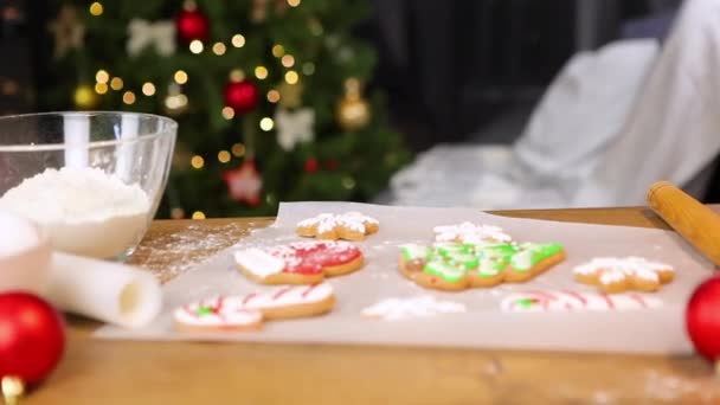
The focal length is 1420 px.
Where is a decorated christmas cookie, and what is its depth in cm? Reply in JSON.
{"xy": [476, 263], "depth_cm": 97.2}
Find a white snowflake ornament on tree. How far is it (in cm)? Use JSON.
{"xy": [150, 37], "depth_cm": 197.5}
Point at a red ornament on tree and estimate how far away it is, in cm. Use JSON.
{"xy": [244, 182], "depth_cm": 199.6}
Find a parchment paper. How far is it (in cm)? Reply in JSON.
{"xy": [480, 302], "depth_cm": 93.2}
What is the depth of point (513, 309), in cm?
91.4
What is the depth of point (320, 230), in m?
1.056
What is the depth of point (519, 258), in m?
0.975
